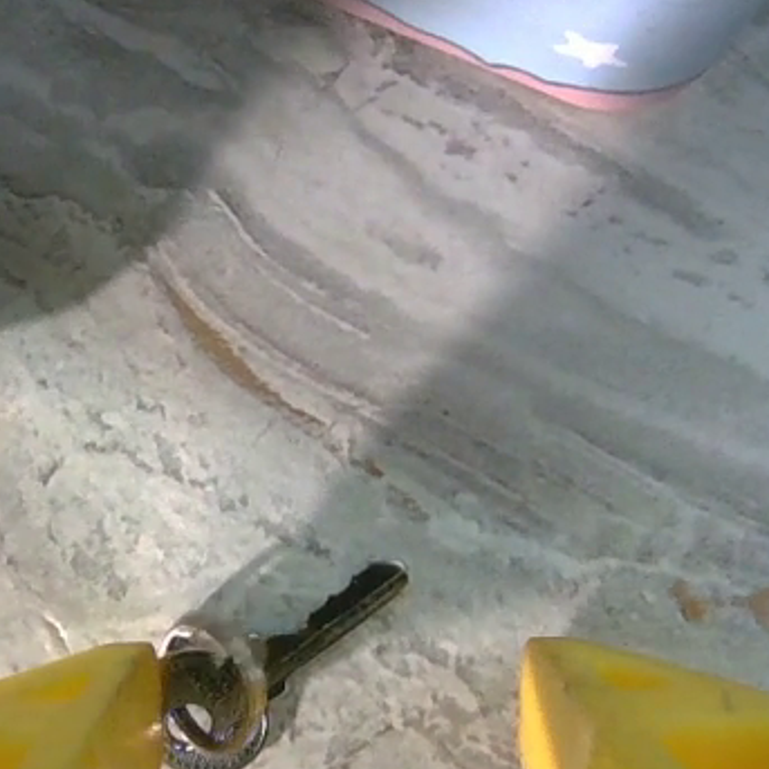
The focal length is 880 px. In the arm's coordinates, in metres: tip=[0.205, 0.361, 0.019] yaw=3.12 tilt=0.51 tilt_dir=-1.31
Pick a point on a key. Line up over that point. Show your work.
Key: pixel (306, 635)
Spot straight below the gripper: (349, 672)
Gap right in the picture: about -0.004 m
Gap up in the picture: about 0.004 m
Picture right, in the arm's axes = (cos(yaw), sin(yaw)) = (cos(3.12), sin(3.12)) = (-1.000, 0.022)
Picture up, in the arm's axes = (-sin(yaw), cos(yaw)) = (-0.022, -1.000)
Move = gap right * picture right + gap up * picture up = -0.004 * (-1.000, 0.022) + 0.004 * (-0.022, -1.000) = (0.004, -0.004) m
Target = tip + move = (0.205, 0.361) + (0.004, -0.004) = (0.209, 0.357) m
Distance to move = sqrt(0.004^2 + (-0.004)^2) = 0.006 m
Lined up before moving (within 0.02 m)? 0.006 < 0.02, so yes
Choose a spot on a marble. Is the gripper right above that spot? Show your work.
Marble: pixel (738, 373)
Spot straight below the gripper: (349, 672)
Gap right in the picture: about 0.042 m
Gap up in the picture: about 0.032 m
Picture right, in the arm's axes = (cos(yaw), sin(yaw)) = (cos(3.12), sin(3.12)) = (-1.000, 0.022)
Picture up, in the arm's axes = (-sin(yaw), cos(yaw)) = (-0.022, -1.000)
Move = gap right * picture right + gap up * picture up = 0.042 * (-1.000, 0.022) + 0.032 * (-0.022, -1.000) = (-0.043, -0.031) m
Target = tip + move = (0.205, 0.361) + (-0.043, -0.031) = (0.162, 0.330) m
Distance to move = sqrt((-0.043)^2 + (-0.031)^2) = 0.053 m
Lined up (within 0.02 m)? 0.053 >= 0.02, so no
